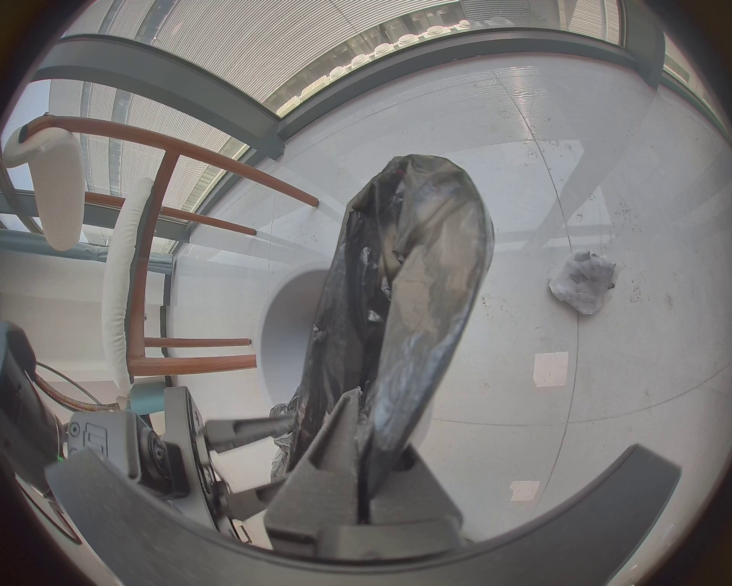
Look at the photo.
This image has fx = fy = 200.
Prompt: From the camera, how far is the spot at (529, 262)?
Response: Approx. 11.1in.

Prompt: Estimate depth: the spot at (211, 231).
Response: Approx. 39.8in.

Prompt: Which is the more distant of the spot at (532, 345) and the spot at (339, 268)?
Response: The spot at (532, 345).

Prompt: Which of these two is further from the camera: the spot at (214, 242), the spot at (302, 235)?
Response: The spot at (214, 242).

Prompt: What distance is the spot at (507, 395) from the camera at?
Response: Approx. 11.1in.

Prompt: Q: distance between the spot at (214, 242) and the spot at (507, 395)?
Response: Approx. 55.3in.

